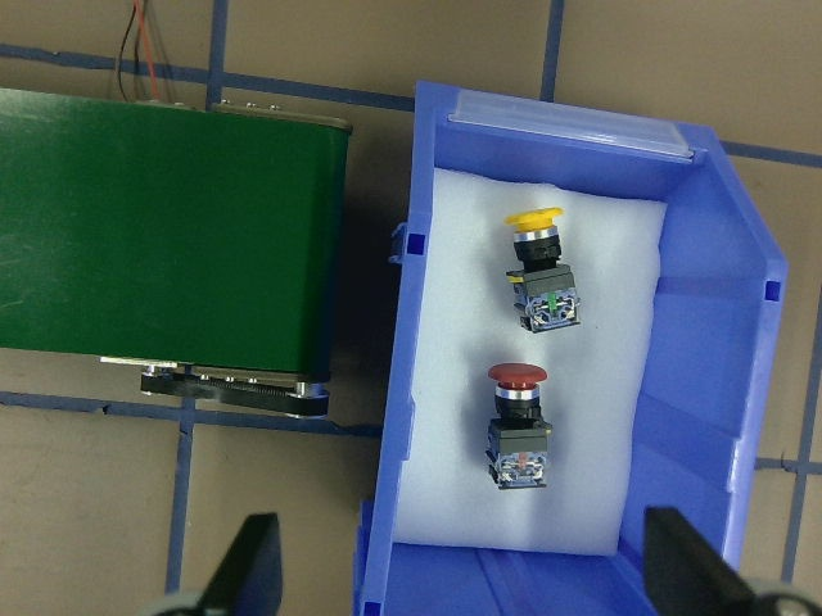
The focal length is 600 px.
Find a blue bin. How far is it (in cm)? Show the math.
Position in the image: (717, 302)
Edges: (394, 349), (764, 398)
Size in the image = √((764 - 394)² + (398 - 349)²) = 373 px
Real size ≈ 20.2 cm
Depth = focal length · real size / size in the image = 600 · 20.2 / 373 = 32.5 cm
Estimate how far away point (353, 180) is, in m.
0.430
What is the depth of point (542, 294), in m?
0.386
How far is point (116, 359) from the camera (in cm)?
36.1
